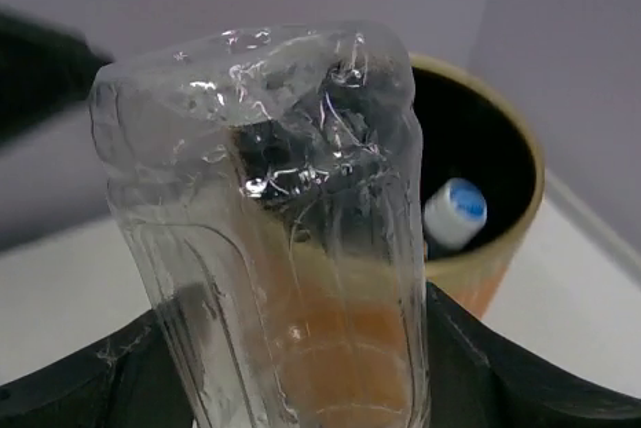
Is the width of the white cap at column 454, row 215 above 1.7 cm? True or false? True
